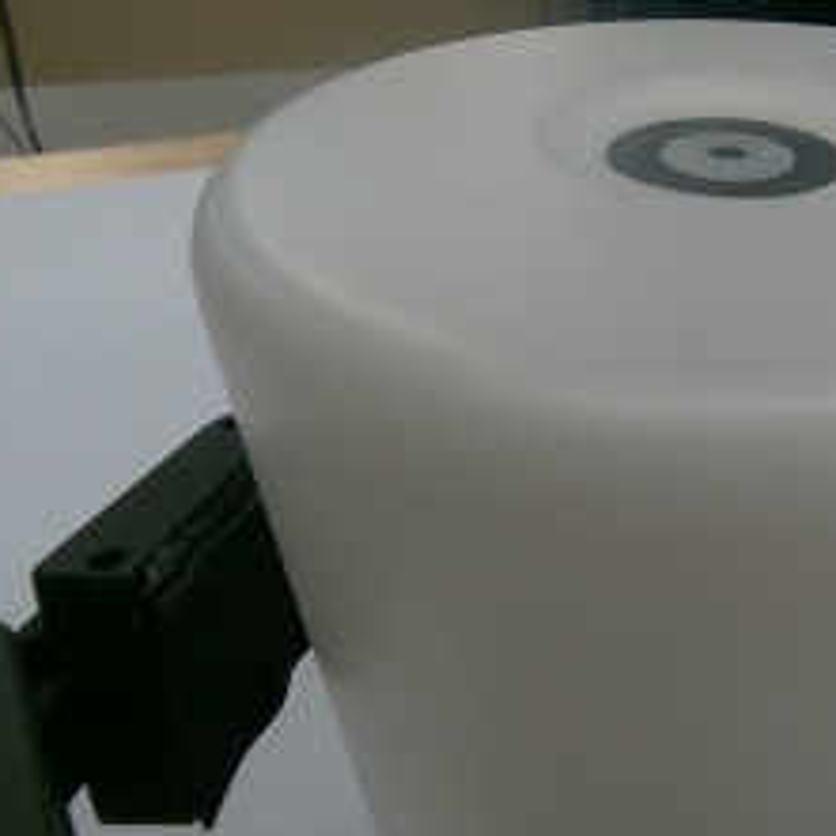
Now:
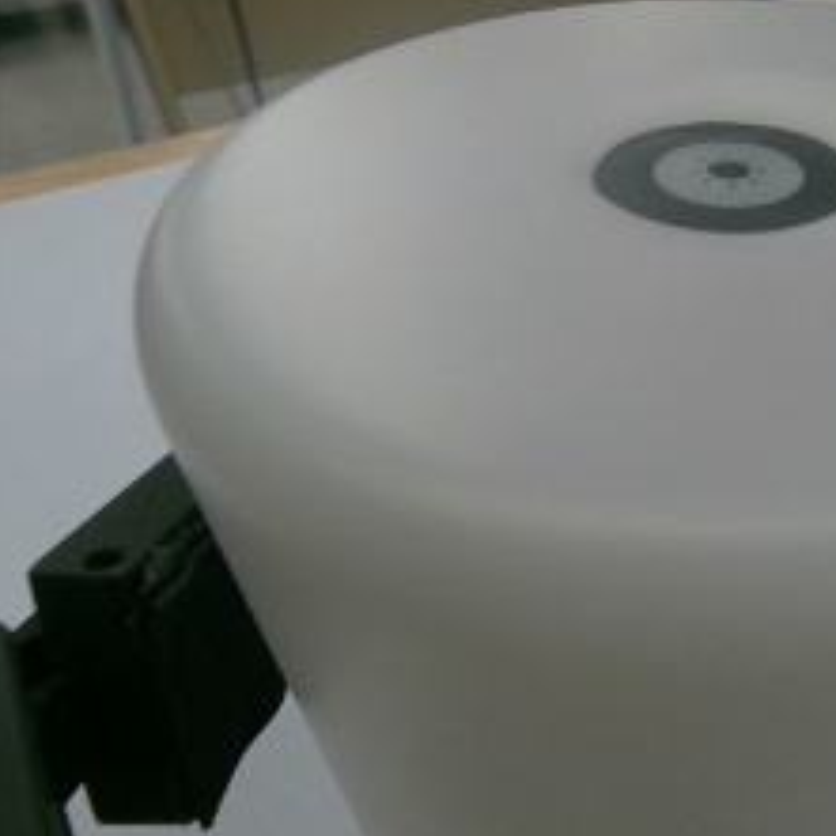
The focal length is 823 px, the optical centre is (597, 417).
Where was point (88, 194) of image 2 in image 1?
out of view
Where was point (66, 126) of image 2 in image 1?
out of view
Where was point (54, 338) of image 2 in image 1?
out of view
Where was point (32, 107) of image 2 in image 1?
out of view
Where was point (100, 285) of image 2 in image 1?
out of view
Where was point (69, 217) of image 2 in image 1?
out of view
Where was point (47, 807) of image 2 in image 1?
on the gripper
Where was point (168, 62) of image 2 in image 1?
out of view
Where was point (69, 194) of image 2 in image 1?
out of view
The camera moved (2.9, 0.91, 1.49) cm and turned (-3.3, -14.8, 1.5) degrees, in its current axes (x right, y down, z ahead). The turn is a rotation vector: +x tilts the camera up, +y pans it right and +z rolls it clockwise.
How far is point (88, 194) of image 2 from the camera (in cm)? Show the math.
Match in image 1: out of view, so can't triangulate
Depth by eye: about 33.4 cm
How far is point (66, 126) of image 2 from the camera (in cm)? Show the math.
Match in image 1: out of view, so can't triangulate
Depth by eye: about 225.4 cm
